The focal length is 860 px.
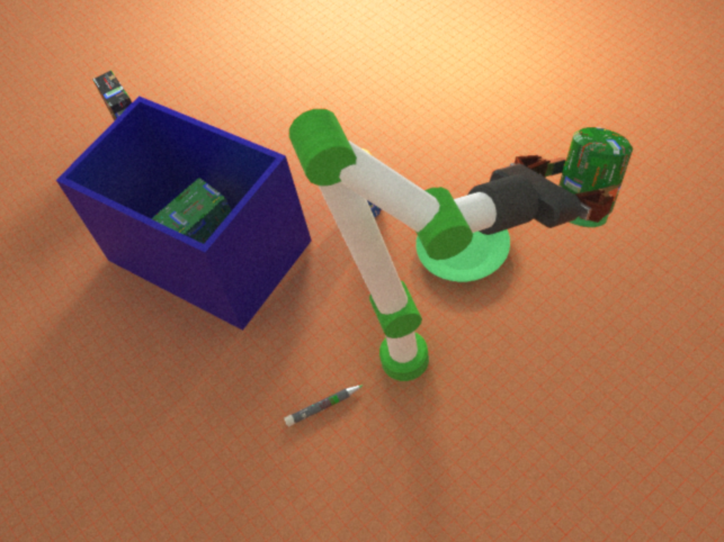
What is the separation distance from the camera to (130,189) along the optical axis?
1.468m

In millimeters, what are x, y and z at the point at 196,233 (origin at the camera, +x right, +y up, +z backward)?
(-268, 61, -1400)

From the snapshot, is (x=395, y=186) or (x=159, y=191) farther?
(x=159, y=191)

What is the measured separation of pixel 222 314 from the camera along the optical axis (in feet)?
4.548

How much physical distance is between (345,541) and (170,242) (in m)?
0.489

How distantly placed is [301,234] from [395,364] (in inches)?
11.55

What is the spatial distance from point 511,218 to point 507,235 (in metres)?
0.415

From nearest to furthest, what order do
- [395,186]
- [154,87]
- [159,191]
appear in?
[395,186], [159,191], [154,87]

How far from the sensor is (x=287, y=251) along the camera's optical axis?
1417 millimetres

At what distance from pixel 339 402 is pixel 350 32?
83.4cm

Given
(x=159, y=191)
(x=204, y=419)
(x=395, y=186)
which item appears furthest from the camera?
(x=159, y=191)

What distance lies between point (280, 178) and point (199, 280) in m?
0.199

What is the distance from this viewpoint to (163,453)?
1290 millimetres

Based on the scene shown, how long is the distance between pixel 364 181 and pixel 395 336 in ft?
1.149

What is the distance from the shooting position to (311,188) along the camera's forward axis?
1.542 metres

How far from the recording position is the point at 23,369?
1.407 meters

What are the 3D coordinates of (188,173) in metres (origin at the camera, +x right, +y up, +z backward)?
(-0.306, 0.172, -1.518)

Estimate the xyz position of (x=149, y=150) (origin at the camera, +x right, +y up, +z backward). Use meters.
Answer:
(-0.363, 0.207, -1.470)

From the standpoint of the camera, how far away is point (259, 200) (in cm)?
128.1

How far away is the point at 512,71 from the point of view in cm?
164.0

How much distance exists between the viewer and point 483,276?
136.5 cm
